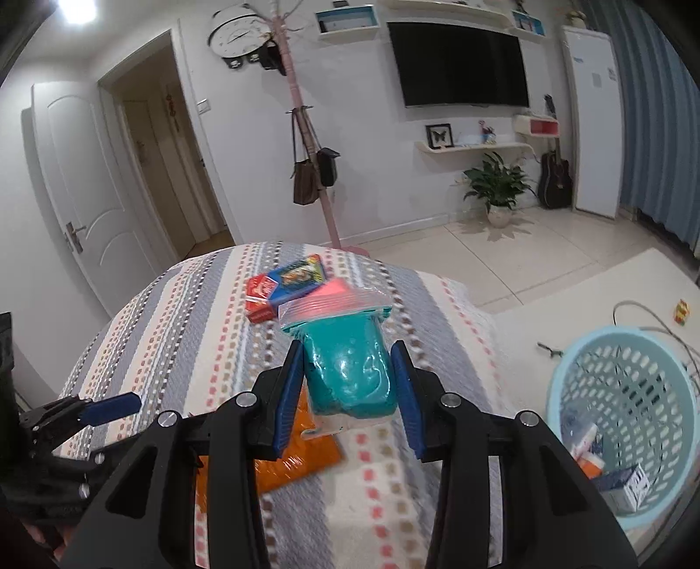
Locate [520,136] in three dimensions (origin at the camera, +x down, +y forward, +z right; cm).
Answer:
(-118.0, 159.1, 136.0)

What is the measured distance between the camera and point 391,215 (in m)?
1.861

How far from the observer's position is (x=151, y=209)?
192.3 cm

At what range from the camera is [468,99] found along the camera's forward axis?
1.384 m

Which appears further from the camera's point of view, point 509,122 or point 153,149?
point 153,149

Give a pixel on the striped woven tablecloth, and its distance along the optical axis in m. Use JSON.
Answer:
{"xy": [183, 332], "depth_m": 0.273}

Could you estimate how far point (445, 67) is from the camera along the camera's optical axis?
125.0 cm

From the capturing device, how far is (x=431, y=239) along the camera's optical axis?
1787 millimetres

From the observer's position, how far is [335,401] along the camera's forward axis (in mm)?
97

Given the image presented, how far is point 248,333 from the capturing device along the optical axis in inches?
9.90

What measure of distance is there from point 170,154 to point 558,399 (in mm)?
3733

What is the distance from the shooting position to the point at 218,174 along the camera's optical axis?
1561 millimetres

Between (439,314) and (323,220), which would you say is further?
(323,220)

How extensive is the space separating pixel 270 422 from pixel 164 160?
12.004ft

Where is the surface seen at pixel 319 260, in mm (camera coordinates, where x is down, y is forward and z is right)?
(-25, 286, -33)

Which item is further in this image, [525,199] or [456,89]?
[525,199]

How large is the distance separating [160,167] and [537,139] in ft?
12.877

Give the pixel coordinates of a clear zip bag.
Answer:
[350, 372]

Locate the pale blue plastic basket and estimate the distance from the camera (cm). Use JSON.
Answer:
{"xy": [568, 376], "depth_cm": 22.5}

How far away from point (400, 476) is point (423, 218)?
1.930m
